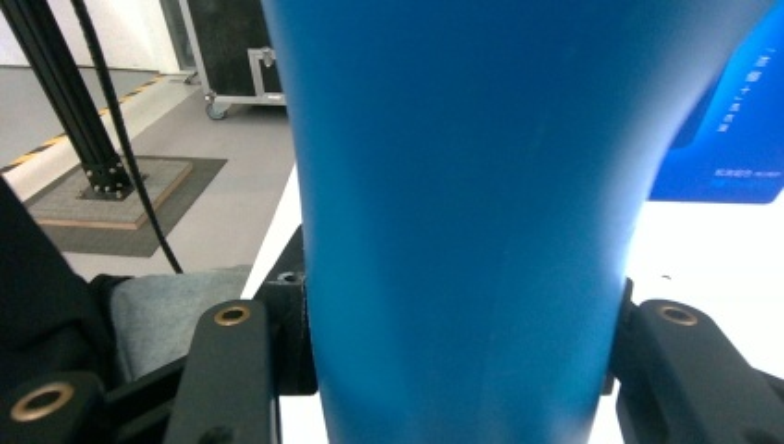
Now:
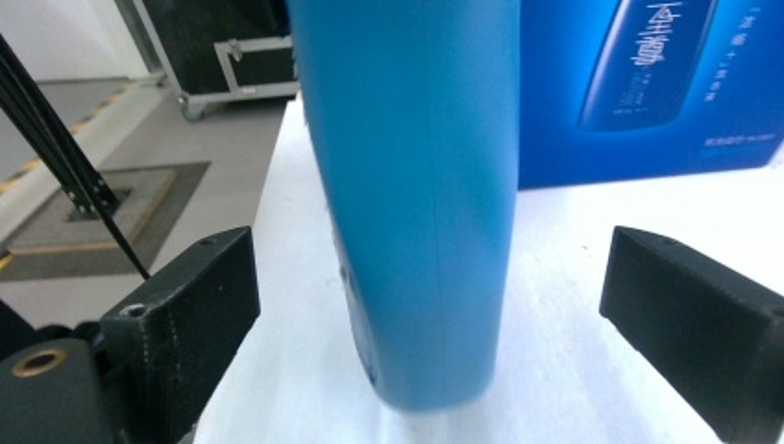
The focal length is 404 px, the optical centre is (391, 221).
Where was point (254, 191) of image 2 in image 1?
[266, 193]
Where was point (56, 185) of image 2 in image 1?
[75, 162]
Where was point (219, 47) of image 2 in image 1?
[252, 52]
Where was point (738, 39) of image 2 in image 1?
[753, 76]
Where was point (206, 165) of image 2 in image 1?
[222, 162]
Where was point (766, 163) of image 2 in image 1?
[771, 200]
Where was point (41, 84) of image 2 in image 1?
[80, 67]
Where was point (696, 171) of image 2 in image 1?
[704, 199]
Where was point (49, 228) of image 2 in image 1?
[61, 202]
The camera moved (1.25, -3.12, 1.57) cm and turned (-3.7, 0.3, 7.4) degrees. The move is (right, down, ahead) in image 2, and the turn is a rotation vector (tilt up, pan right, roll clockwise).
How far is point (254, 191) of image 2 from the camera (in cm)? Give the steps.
In image 1: (266, 193)
Lens distortion: small
Without the rotation = (266, 193) rotated by (3.7, -0.3, -7.4) degrees = (259, 183)
Parallax in y = 183 - 191 = -8 px, too small to triangulate
Estimated depth ~ 153.9 cm
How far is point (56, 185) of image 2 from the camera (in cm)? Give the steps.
In image 1: (75, 162)
Lens distortion: small
Without the rotation = (75, 162) rotated by (3.7, -0.3, -7.4) degrees = (62, 177)
Parallax in y = 177 - 185 = -8 px, too small to triangulate
Estimated depth ~ 164.8 cm
